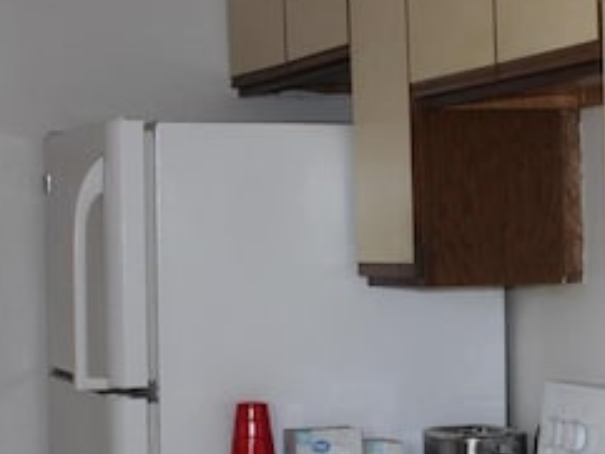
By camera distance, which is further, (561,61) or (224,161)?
(224,161)

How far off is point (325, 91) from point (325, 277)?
0.69m

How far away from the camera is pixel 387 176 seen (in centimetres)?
347

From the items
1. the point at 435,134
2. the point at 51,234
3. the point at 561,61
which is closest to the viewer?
the point at 561,61

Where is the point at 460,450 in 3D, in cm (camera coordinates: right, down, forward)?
(29, 41, 353)

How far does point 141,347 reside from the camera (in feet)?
11.8

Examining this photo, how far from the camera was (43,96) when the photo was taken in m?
4.27

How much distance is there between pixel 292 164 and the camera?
3.62 m

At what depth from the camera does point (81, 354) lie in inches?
150

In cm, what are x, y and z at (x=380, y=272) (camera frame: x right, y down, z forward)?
(14, 8, 353)

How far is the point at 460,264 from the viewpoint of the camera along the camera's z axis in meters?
3.41

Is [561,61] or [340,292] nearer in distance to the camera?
[561,61]

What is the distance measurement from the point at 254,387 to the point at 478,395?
1.48ft

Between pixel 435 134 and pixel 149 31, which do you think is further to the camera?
pixel 149 31

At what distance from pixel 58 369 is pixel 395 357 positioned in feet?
2.65

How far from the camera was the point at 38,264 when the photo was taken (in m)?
4.27

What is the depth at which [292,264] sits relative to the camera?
11.9ft

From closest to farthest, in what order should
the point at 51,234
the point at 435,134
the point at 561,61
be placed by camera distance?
the point at 561,61 → the point at 435,134 → the point at 51,234

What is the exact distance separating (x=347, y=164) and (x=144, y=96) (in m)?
0.81

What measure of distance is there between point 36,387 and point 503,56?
1667mm

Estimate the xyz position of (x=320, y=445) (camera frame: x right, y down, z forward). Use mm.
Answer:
(32, 402, 3543)

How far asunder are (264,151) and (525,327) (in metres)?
0.62

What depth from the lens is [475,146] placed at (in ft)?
11.2
